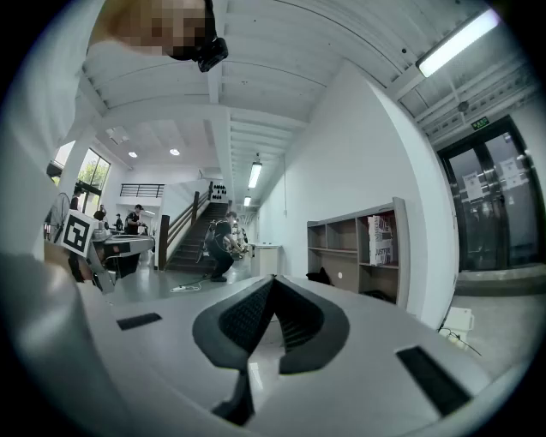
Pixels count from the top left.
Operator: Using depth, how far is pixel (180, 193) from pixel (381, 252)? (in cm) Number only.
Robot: 496.2
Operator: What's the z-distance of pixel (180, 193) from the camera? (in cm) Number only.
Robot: 375.5
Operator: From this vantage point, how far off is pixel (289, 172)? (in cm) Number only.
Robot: 228.0
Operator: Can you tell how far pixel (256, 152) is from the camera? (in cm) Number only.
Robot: 257.9
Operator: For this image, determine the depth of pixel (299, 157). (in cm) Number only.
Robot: 187.0
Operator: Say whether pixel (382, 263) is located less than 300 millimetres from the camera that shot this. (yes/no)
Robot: no
